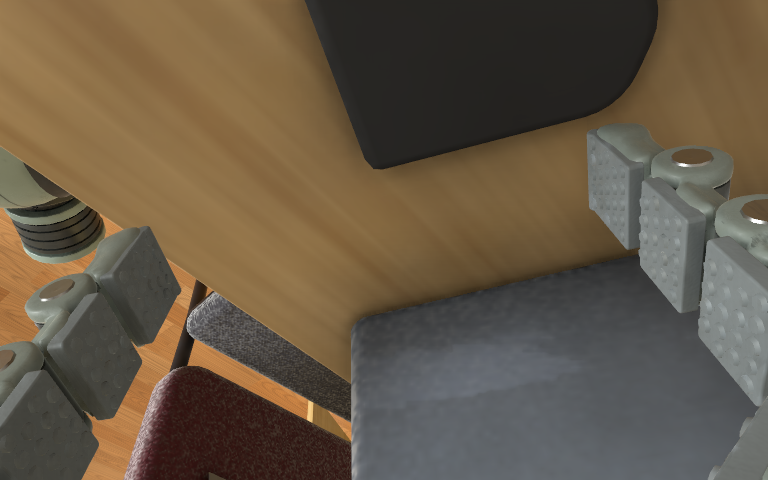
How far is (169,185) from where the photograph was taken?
0.203m

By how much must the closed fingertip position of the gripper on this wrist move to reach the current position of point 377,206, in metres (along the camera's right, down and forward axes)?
(0.001, -0.006, 0.064)

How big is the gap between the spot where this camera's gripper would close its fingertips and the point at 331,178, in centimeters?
5.9

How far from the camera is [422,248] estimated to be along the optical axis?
0.228m

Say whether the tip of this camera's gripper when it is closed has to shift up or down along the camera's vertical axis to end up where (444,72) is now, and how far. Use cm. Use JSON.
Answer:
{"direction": "up", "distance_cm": 4.4}

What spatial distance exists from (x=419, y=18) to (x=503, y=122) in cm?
4.4

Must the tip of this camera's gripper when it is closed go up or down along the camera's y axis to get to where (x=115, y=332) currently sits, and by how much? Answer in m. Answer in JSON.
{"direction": "down", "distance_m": 0.028}

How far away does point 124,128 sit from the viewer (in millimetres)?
188

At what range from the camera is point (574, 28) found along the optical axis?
161 mm

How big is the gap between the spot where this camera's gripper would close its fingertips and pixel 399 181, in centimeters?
6.0

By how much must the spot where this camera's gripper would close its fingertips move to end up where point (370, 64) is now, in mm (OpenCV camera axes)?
(0, -45, 15)

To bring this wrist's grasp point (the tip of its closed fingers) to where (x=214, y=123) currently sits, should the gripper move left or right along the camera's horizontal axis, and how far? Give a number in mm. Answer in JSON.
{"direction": "left", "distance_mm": 54}

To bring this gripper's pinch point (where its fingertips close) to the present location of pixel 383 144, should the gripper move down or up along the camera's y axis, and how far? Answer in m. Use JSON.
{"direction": "up", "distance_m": 0.024}

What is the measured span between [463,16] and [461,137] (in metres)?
0.039

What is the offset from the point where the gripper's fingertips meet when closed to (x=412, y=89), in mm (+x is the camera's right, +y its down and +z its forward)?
(13, -39, 20)

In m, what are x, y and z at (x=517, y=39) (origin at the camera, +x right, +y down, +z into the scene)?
(0.039, -0.059, 0.162)

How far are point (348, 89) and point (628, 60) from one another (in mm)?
86

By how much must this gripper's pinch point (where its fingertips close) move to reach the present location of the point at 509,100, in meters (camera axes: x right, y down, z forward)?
(0.043, -0.037, 0.024)

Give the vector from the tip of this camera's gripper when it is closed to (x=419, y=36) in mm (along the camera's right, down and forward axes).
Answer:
(14, -52, 10)

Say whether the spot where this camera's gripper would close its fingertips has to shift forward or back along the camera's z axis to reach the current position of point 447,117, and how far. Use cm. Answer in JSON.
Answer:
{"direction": "forward", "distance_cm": 2.7}
